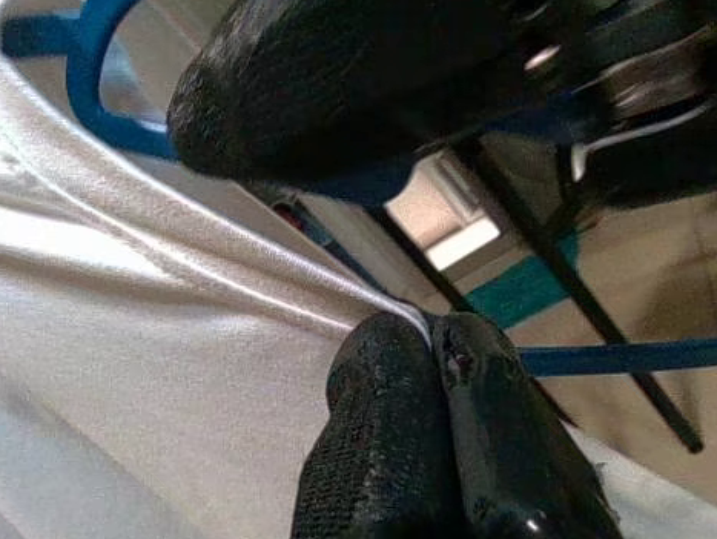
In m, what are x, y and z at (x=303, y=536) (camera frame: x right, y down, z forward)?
(-0.005, 0.026, 0.059)

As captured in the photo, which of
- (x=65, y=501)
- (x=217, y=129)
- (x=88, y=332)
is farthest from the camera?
(x=65, y=501)

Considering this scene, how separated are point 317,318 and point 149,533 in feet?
0.428

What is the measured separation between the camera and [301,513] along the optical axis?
0.061m

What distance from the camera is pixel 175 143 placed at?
9.0 centimetres

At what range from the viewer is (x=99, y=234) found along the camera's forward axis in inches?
4.09

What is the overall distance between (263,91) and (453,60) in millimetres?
24

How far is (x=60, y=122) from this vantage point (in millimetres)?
99

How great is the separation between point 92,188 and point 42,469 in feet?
0.403

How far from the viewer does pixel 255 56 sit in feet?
0.248

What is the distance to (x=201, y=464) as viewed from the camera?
13.3 cm

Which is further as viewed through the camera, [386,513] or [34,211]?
[34,211]

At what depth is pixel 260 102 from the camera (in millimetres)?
78

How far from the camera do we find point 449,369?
0.074 metres

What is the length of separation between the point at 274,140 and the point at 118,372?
6.9cm

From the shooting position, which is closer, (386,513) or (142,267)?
(386,513)

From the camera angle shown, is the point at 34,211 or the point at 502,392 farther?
the point at 34,211

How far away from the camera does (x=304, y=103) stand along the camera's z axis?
0.075 metres

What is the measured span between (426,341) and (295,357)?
2.5 cm

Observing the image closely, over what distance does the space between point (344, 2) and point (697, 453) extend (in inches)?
40.45

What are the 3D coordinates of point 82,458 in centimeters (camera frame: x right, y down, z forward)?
(-8.0, 5.5, 17.7)

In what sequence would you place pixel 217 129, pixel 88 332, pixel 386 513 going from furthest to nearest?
pixel 88 332 > pixel 217 129 > pixel 386 513

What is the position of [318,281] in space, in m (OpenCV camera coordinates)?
(-0.006, 0.002, 0.093)
